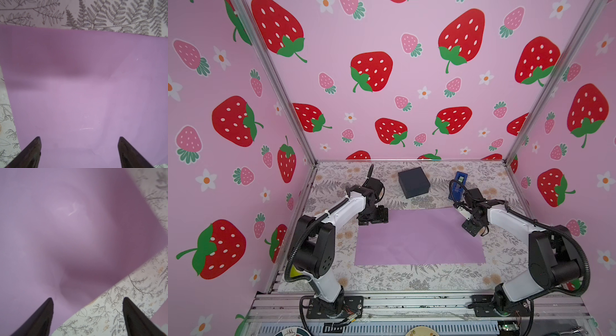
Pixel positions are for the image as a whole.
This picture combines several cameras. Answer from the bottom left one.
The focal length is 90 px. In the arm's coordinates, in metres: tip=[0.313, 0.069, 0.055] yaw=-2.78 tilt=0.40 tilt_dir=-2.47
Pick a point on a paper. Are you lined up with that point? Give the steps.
Paper: at (28, 226)
Going straight down, the gripper lands at: (76, 278)
Offset right in the picture: about -0.045 m
Offset up in the picture: about 0.068 m
Picture right, in the arm's axes = (cos(yaw), sin(yaw)) = (cos(-2.78), sin(-2.78)) = (-0.935, -0.354)
Picture up, in the arm's axes = (-sin(yaw), cos(yaw)) = (0.354, -0.935)
Move = offset right * picture right + offset up * picture up = -0.045 * (-0.935, -0.354) + 0.068 * (0.354, -0.935) = (0.066, -0.048) m
Target = tip + move = (0.313, 0.069) + (0.066, -0.048) = (0.379, 0.021) m
Length of the move = sqrt(0.066^2 + (-0.048)^2) = 0.082 m
Lined up (within 0.02 m)? 0.082 >= 0.02, so no
